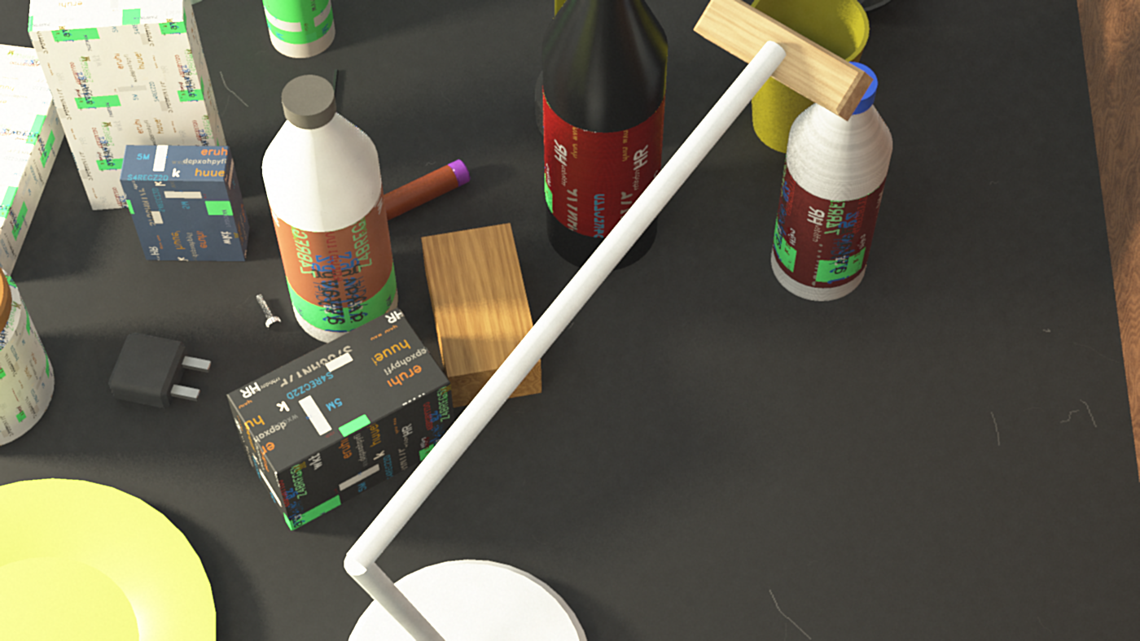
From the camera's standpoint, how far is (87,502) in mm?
1182

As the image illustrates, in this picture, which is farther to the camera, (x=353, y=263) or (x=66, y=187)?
(x=66, y=187)

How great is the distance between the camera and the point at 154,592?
115.4cm

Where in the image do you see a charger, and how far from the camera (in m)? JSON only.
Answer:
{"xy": [153, 371], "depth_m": 1.225}

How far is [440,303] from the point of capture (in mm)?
1231

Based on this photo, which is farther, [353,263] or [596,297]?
[596,297]

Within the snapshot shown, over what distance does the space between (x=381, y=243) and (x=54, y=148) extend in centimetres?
28.9

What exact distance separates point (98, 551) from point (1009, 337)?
0.598 m

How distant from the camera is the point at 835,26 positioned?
4.300 ft

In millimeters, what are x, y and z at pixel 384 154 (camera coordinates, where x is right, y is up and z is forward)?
(-130, 117, 1345)

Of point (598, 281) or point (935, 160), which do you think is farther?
point (935, 160)

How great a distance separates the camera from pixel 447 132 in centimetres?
135.6

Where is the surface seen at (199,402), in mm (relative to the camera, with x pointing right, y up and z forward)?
(-239, -53, 1237)

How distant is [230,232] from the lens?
1.267 metres

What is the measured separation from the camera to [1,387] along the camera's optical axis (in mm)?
1170

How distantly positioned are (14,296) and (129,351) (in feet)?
0.307

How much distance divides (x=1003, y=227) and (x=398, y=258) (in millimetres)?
413

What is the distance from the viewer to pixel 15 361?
3.833 feet
